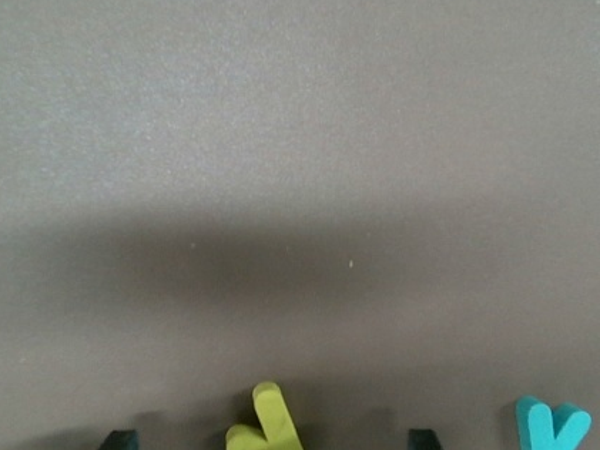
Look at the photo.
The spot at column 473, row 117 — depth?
approx. 0.174 meters
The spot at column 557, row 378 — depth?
approx. 0.184 meters
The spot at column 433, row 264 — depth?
approx. 0.175 meters
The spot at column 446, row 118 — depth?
approx. 0.172 meters
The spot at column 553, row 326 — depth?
approx. 0.182 meters
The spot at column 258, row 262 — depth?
approx. 0.166 meters
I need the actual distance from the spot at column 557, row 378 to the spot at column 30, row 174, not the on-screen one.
approx. 0.178 meters
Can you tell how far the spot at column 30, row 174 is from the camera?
approx. 0.155 meters
